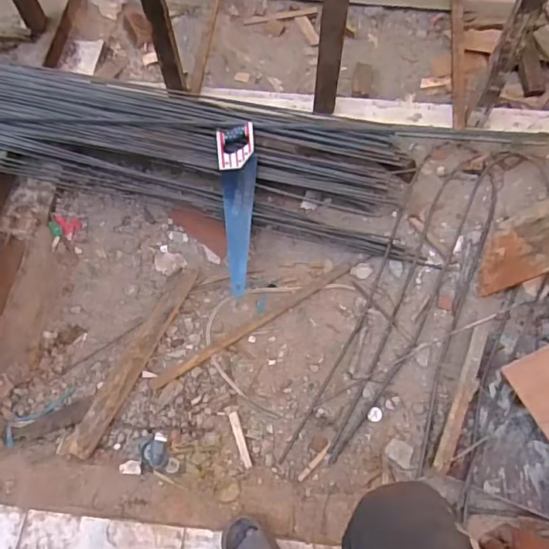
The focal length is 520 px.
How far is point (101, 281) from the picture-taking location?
5.440 feet

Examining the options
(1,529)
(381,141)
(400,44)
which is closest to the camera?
(1,529)

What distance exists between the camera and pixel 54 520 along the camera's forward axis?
52.08 inches

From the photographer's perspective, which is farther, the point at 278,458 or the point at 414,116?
the point at 414,116

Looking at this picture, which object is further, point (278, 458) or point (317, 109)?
point (317, 109)

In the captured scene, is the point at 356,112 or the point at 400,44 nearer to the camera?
the point at 356,112

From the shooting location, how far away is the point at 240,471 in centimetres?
138.6

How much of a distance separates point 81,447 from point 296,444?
1.926 feet

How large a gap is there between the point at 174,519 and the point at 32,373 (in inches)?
23.95

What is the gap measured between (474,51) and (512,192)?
0.60 m

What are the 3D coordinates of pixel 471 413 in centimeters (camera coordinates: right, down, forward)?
(52.7, 37.1, 139.3)

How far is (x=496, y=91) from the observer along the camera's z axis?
1.65 meters

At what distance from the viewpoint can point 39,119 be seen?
1.76 metres

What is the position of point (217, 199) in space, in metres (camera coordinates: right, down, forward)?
(-0.190, -0.250, 1.745)

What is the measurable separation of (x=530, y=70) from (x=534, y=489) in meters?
1.45

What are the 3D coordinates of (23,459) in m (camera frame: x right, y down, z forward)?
(-0.684, 0.505, 1.419)

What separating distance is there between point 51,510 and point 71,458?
0.14 metres

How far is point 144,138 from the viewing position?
172.5cm

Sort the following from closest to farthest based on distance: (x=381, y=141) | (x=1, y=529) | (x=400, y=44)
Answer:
(x=1, y=529)
(x=381, y=141)
(x=400, y=44)

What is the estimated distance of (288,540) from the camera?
4.226 feet

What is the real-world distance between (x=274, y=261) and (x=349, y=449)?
60.6 cm

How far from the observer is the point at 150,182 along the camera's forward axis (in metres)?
1.79

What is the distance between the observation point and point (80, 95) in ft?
5.96
